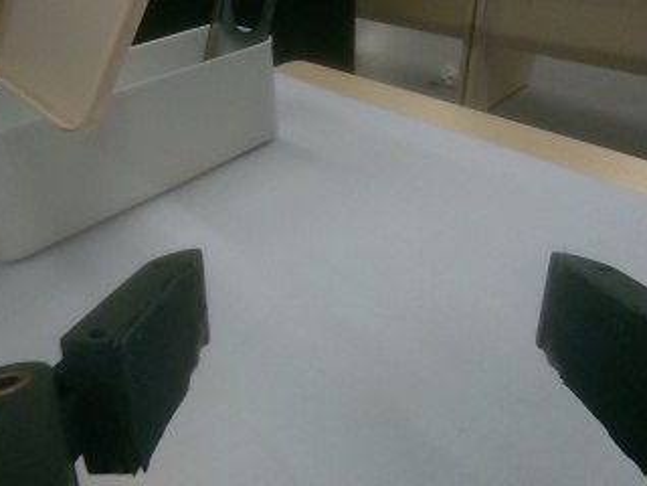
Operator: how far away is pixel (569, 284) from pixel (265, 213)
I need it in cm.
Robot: 28.0 cm
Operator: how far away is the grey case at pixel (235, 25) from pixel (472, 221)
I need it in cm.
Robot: 27.6 cm
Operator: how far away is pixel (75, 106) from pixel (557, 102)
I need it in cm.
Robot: 220.0 cm
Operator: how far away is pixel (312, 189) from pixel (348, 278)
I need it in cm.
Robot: 10.9 cm
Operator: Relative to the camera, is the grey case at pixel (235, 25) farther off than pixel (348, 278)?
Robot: Yep
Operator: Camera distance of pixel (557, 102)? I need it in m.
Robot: 1.982 m
